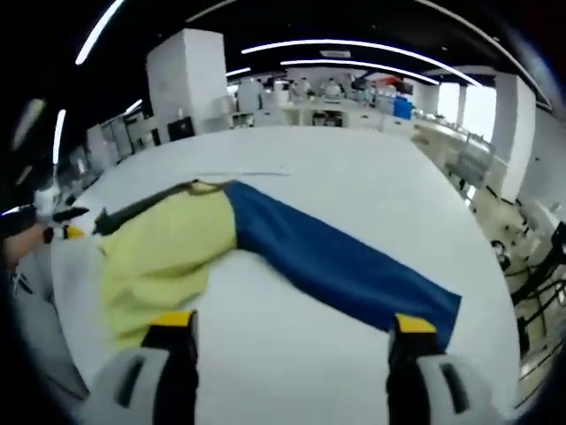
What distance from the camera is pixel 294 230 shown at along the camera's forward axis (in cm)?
26.5

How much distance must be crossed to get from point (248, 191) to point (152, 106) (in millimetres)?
3674

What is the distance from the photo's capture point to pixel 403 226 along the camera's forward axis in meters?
0.265

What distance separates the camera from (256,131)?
81.5cm

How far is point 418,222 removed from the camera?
269 mm

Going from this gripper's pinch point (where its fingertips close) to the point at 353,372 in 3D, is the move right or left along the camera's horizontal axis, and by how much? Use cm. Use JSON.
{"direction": "right", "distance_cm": 4.4}

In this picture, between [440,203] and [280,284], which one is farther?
[440,203]

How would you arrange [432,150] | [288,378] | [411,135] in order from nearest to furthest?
[288,378], [411,135], [432,150]

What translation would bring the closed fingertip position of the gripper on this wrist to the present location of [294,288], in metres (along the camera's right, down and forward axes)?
(-0.007, 0.012, 0.072)

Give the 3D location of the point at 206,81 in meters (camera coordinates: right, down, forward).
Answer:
(-1.370, -2.380, 2.075)

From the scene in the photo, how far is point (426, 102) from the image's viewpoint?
3.430m

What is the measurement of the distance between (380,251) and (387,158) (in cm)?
39.1

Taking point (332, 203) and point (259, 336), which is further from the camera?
point (332, 203)

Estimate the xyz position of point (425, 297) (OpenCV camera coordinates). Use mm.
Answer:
(160, 83, 166)

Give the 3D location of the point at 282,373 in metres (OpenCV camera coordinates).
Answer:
(-0.007, 0.128, 0.127)

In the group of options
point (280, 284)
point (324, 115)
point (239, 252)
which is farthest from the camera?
point (324, 115)

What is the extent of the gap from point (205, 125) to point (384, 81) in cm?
522.4

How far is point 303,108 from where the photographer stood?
2050mm

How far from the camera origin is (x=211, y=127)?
2506mm

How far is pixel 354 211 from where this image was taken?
0.982 feet

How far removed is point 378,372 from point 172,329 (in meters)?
0.167

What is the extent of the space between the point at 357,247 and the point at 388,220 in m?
0.093

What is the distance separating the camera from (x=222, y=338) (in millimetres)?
154

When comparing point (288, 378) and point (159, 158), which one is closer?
point (288, 378)

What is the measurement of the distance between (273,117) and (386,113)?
147.7cm

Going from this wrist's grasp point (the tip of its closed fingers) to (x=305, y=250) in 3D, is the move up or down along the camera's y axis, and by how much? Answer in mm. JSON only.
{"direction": "up", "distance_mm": 27}

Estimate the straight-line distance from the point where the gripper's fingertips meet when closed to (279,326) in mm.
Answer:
60
